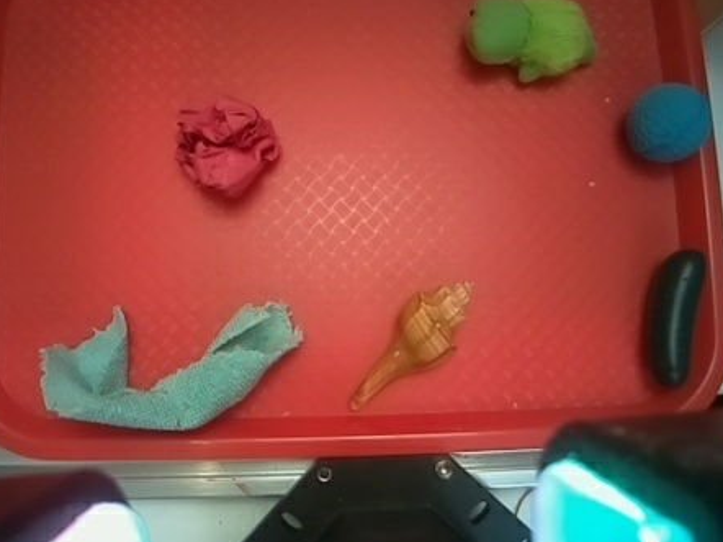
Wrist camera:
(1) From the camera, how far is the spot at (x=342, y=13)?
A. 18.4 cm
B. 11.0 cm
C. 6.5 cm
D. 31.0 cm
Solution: D
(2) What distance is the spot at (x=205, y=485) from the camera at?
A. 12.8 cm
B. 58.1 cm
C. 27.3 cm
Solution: C
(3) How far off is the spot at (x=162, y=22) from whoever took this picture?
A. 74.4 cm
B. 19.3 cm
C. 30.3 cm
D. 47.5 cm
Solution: C
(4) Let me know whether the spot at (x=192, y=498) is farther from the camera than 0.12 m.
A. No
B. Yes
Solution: B
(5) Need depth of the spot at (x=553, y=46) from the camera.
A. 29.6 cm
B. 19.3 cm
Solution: A
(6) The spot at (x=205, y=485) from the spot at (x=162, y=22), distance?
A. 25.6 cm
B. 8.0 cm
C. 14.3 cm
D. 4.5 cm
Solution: A
